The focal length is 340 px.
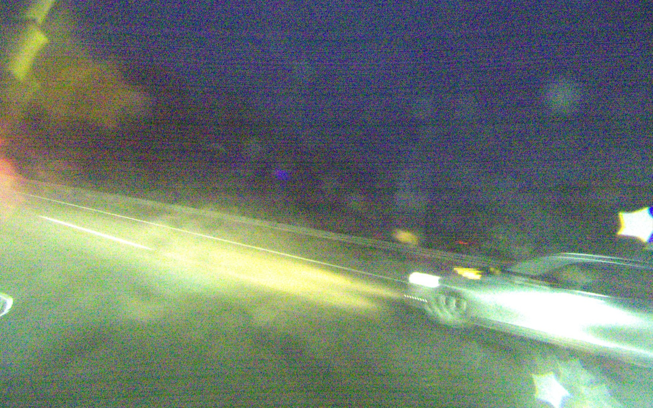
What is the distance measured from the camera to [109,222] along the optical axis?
1405 centimetres

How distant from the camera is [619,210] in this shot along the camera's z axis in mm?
39373

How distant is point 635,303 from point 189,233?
13.7 meters

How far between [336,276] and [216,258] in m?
3.21

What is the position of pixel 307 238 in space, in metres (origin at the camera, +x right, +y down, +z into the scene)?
(-0.94, 1.13, 15.52)

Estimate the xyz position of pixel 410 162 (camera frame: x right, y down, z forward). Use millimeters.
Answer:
(3566, -2116, 14465)

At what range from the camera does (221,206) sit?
2557 centimetres

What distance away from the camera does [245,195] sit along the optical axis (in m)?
29.4

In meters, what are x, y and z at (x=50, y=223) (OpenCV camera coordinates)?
(-9.52, 0.34, 11.50)

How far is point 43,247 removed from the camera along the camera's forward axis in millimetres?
7386

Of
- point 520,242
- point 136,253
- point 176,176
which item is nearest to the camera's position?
point 136,253

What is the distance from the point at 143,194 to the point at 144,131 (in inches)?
728

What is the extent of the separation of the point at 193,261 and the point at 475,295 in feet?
20.7

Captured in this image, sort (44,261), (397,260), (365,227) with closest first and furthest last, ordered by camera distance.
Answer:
(44,261) < (397,260) < (365,227)

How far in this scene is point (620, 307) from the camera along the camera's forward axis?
13.7 feet

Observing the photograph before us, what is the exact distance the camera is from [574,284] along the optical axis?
441 cm

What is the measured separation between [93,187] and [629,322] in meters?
45.2

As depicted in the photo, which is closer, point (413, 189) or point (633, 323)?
point (633, 323)

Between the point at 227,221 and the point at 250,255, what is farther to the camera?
the point at 227,221

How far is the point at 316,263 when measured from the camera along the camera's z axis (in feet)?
34.3

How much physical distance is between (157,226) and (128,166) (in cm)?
3777

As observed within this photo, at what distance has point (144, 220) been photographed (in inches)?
635
